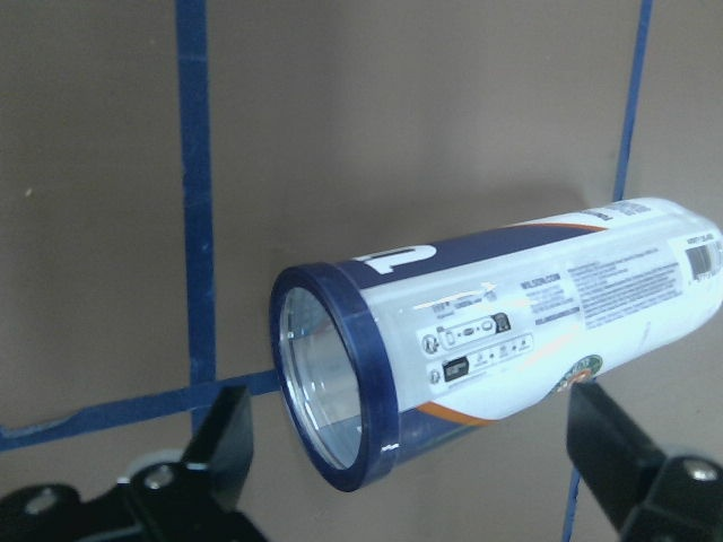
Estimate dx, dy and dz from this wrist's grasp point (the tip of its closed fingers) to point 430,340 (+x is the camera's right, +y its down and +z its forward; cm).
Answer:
(0.7, -1.7, 0.2)

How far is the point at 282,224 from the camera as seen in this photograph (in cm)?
20.5

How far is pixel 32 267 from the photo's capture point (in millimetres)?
166

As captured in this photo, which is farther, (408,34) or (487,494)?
(487,494)

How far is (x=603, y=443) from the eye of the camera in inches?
4.79

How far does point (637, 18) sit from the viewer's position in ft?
0.92

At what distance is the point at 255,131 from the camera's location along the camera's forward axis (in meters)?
0.19

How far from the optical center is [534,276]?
19.0 centimetres

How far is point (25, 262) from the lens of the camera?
16.5 centimetres

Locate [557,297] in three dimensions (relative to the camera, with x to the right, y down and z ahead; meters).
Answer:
(0.067, 0.010, 0.190)

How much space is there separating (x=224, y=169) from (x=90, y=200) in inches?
1.75

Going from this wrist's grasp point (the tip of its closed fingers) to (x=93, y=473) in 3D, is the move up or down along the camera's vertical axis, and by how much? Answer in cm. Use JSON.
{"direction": "down", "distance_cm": 3.5}

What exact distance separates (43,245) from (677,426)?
1.435 feet

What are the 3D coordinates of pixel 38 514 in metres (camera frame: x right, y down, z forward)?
(-0.057, 0.042, 0.089)

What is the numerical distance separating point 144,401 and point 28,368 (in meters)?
0.04

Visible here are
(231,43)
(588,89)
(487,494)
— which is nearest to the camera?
(231,43)

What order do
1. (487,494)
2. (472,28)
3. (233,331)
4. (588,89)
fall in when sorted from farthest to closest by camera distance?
1. (487,494)
2. (588,89)
3. (472,28)
4. (233,331)

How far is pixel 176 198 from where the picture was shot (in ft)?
0.60

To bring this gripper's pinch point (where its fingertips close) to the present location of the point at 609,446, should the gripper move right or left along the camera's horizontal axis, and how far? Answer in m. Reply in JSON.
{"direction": "right", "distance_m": 0.042}

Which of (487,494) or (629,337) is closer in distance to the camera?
(629,337)

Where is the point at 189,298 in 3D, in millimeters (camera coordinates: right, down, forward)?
(-66, 11, 193)

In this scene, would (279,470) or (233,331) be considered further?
(279,470)

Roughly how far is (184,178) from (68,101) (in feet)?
0.14

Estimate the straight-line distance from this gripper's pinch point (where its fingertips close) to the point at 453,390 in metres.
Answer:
0.01

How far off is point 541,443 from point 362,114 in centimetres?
22.8

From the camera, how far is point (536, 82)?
25.5 centimetres

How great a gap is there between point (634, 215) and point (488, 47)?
100 millimetres
